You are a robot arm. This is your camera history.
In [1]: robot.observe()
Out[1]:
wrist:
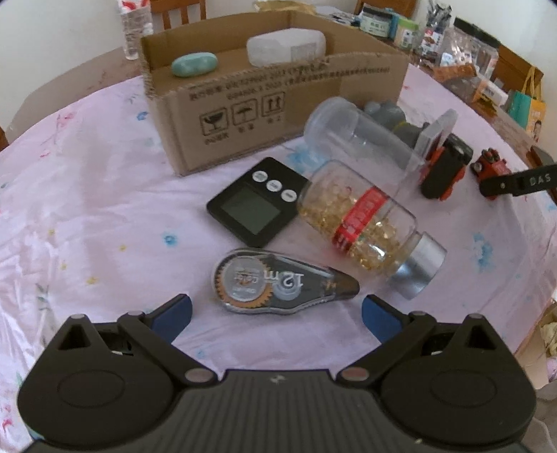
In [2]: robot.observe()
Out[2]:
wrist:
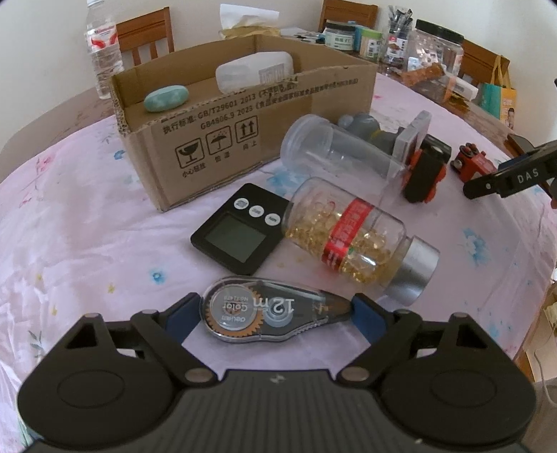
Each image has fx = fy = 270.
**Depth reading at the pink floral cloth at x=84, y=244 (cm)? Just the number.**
17.4

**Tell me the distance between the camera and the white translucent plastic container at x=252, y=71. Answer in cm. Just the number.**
26.2

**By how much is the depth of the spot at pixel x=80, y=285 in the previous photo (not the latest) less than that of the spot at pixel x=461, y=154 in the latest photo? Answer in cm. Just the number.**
7.6

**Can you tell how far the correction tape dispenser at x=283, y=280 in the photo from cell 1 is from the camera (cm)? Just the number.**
15.0

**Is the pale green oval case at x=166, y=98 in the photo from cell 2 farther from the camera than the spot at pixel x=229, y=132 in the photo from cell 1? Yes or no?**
Yes.

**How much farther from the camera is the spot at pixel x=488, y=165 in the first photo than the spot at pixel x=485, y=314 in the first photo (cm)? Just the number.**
6.0

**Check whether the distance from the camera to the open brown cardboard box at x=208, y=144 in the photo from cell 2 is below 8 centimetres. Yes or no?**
No.

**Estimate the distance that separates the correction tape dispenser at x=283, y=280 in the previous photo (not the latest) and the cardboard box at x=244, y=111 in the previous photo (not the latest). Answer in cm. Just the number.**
12.2

